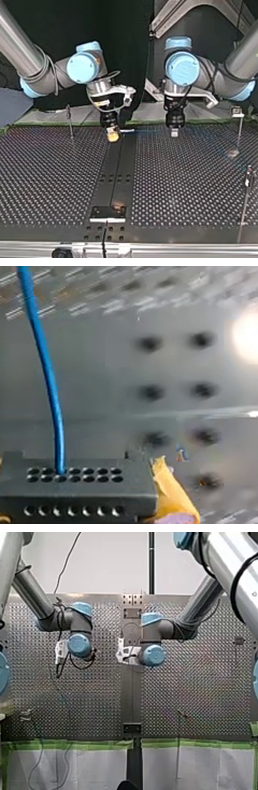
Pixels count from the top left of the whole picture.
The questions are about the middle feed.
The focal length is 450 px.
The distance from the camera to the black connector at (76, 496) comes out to 10.8 centimeters.
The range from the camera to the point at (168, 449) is 28.5 centimeters.
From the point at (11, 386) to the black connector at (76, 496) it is 17.4 centimeters.
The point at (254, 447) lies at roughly 29.0 centimeters from the camera.
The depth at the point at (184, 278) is 26.9 centimeters.
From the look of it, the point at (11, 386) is 26.9 centimeters from the camera.
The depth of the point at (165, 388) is 27.9 centimeters.
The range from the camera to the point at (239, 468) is 29.2 centimeters.
